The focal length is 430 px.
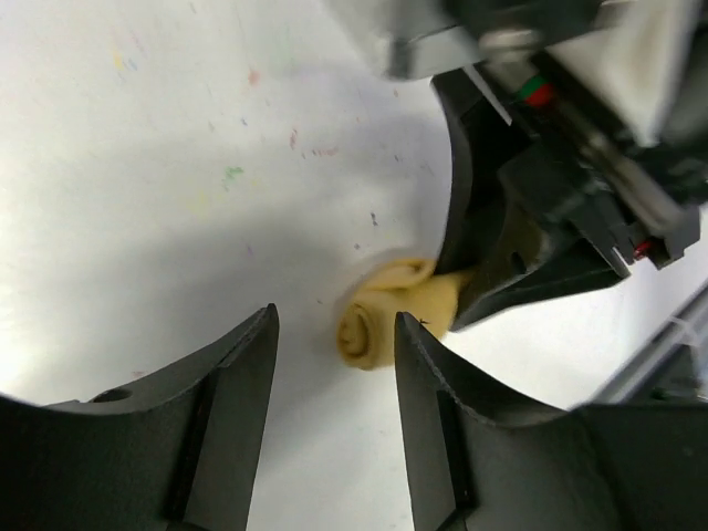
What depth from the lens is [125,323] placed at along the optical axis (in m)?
0.145

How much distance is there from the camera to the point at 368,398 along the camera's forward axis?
0.203 meters

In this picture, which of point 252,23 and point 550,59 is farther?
point 252,23

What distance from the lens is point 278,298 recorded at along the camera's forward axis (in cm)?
17.7

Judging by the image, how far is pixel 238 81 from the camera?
0.545ft

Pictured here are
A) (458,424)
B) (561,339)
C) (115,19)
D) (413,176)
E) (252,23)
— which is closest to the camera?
(458,424)

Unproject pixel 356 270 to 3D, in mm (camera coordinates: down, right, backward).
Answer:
(1, 2, -199)

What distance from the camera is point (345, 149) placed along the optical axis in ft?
0.639

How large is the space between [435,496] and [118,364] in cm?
11.5

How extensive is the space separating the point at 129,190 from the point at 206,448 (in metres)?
0.101

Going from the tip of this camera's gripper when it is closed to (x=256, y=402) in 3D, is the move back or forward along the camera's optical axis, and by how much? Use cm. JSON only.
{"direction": "back", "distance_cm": 3.3}

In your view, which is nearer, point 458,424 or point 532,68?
point 458,424

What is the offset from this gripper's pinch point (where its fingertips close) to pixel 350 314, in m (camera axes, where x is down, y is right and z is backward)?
(0.002, 0.005, -0.034)

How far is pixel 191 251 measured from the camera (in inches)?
6.18

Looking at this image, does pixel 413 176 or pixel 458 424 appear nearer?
pixel 458 424

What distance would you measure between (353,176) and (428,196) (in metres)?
0.048

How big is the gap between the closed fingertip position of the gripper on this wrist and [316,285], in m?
0.040

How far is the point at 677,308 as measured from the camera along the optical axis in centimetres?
41.5

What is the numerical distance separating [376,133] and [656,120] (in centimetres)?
12.2

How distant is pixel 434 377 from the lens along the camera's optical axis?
0.290 feet

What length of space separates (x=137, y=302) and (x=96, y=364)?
0.023m

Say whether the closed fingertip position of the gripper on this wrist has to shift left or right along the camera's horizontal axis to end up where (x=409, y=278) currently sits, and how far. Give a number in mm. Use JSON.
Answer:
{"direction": "right", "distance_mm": 31}

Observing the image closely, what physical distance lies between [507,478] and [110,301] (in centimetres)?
13.5

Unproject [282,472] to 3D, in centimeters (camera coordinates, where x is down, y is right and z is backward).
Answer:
(8.5, -2.9, -17.8)

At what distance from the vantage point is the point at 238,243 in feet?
0.548

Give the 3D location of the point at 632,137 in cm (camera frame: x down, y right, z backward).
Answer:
(-3.0, 6.5, -10.0)

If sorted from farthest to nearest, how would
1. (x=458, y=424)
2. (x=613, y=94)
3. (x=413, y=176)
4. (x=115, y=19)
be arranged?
(x=413, y=176) → (x=115, y=19) → (x=613, y=94) → (x=458, y=424)
